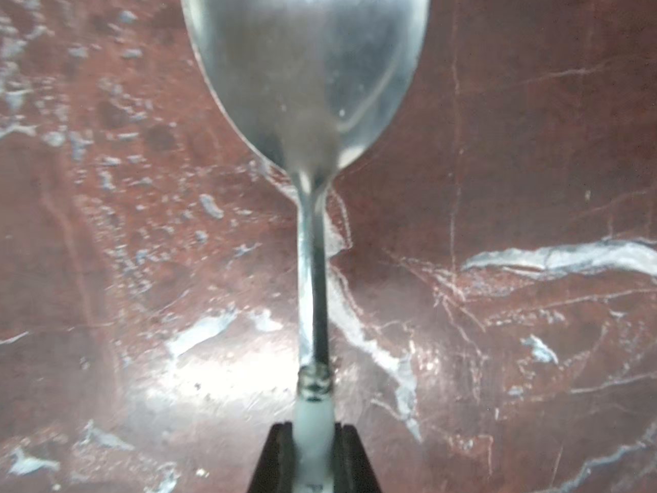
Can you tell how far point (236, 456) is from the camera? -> around 153 mm
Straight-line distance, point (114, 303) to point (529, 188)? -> around 161 mm
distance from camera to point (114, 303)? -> around 136 mm
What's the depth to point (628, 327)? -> around 131 mm
